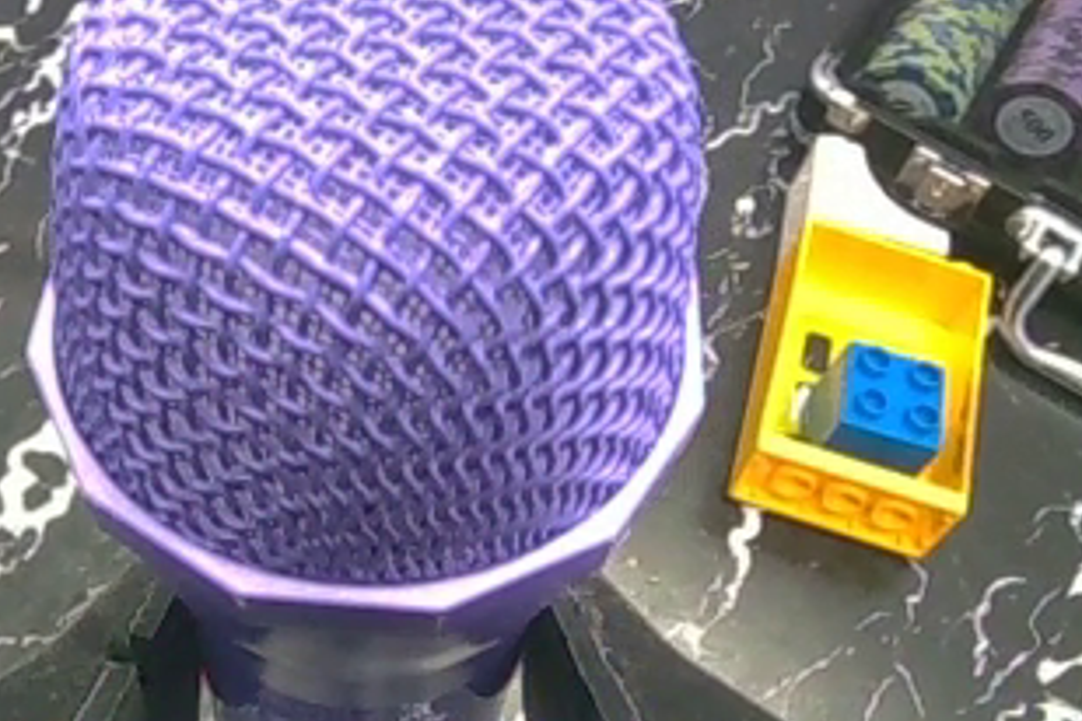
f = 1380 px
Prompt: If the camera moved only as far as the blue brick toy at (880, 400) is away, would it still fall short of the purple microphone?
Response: no

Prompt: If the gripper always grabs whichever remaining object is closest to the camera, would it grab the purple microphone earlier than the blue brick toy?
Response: yes

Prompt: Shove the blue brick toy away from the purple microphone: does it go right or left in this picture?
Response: right

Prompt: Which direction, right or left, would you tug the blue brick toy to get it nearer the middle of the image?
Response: left

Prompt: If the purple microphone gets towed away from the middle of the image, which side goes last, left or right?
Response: right

